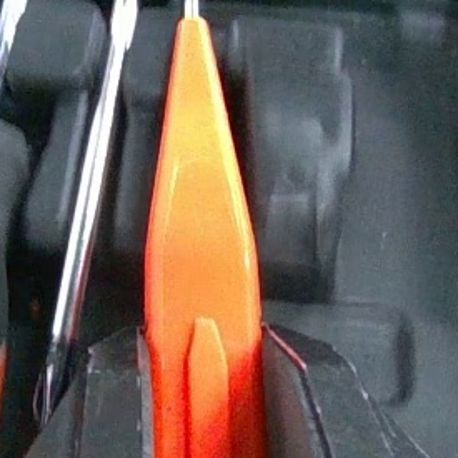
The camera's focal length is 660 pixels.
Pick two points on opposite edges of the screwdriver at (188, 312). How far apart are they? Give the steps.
True size ≈ 1.6 cm
Opposite edges: (145, 314), (259, 311)
Apparent size = √((259 - 145)² + (314 - 311)²) = 114 px
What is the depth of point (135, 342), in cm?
8.8
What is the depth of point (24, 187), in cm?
11.0
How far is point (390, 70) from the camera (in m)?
0.14
